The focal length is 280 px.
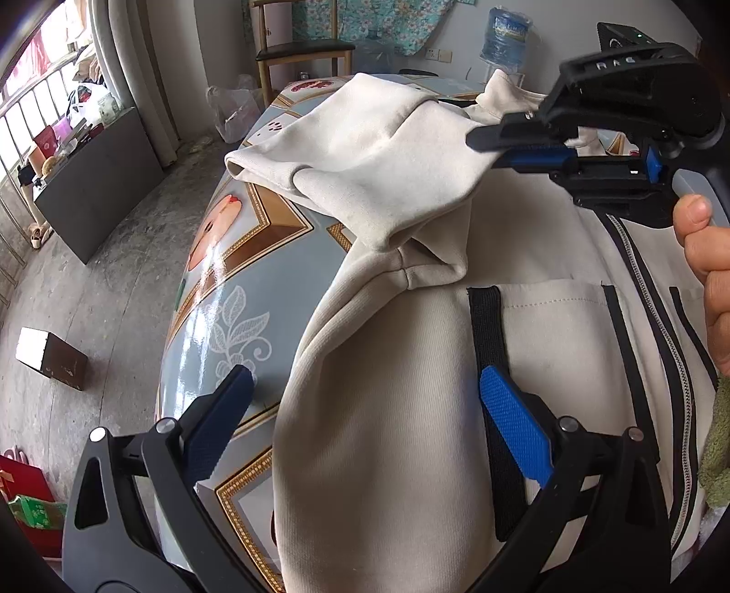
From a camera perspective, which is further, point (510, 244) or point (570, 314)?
point (510, 244)

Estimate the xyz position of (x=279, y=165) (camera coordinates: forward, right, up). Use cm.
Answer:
(14.6, -5.1, 7.3)

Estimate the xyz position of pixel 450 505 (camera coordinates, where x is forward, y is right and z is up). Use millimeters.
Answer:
(79, 31, -81)

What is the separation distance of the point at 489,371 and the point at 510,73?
1.88m

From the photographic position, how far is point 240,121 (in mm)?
1039

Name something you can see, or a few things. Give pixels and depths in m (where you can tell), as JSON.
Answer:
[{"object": "cream zip jacket", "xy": [402, 410], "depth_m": 0.103}, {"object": "wooden chair", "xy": [300, 49]}, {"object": "small box", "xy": [49, 360]}, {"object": "dark cabinet", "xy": [95, 182]}, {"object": "patterned table", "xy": [237, 292], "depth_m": 0.140}, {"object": "water bottle", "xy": [507, 32]}]

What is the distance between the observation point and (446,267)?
0.13m

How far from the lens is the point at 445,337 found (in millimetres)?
119

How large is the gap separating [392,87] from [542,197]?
0.480 feet

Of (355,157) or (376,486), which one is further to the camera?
(355,157)

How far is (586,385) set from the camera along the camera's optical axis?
9.7cm

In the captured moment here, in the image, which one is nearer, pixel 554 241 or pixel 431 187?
pixel 431 187

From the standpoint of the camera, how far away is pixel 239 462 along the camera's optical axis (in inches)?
3.74

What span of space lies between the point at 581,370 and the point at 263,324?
15.7 centimetres

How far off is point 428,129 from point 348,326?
0.13 meters

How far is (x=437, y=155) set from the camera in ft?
0.47

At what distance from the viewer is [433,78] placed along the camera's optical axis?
0.37m

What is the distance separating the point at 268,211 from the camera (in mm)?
171
